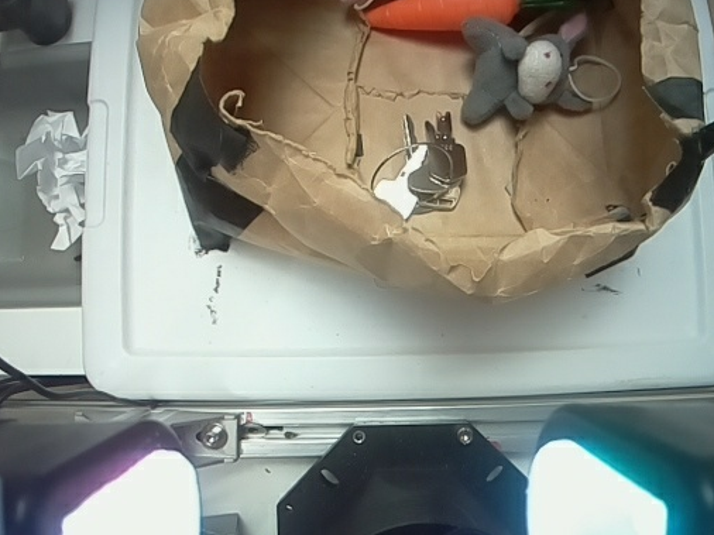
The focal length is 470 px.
The grey bunny seen at (518, 67) or the bag seen at (343, 199), which one's closer? the bag
Give me the depth of point (251, 342). 11.2 inches
Depth reading at point (408, 41)? 11.9 inches
Tell me if point (261, 297) is nearer to the camera than 6 inches. Return a boolean. false
Let me check the distance from the grey bunny seen at (518, 67) to point (625, 134). 3.3 inches
Using depth, how far is the bag seen at (343, 199) from the keys seen at (425, 174)? 5.2 inches
What's the camera's distance to the carrot seen at (443, 3)? 10.8 inches
